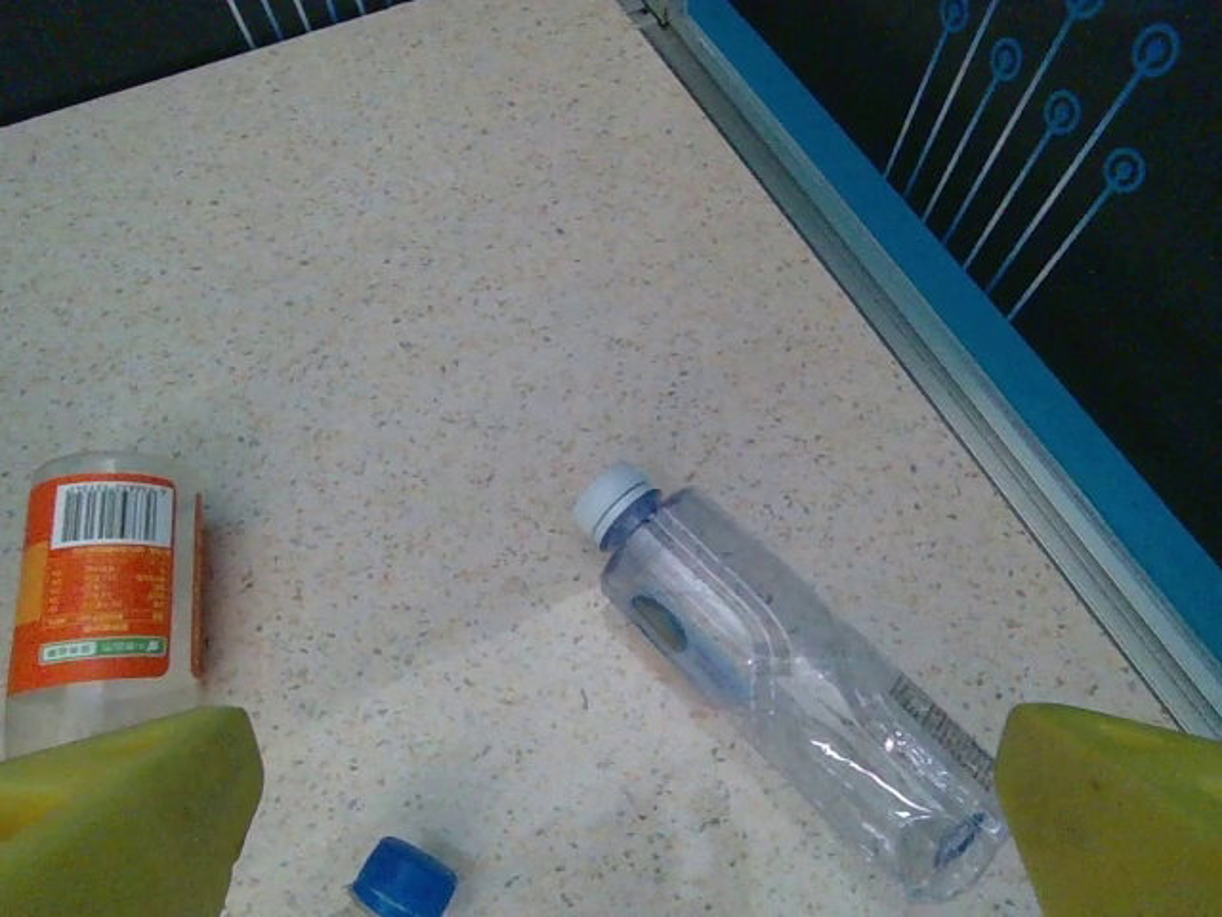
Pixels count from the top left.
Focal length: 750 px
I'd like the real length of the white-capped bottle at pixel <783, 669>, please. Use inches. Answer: 7.1 in
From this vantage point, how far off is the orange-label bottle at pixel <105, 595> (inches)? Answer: 10.2 in
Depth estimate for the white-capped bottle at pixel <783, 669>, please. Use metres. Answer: 0.249 m
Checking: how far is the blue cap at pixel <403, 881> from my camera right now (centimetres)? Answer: 23.0 cm
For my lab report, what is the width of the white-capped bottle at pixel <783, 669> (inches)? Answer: 2.0 in
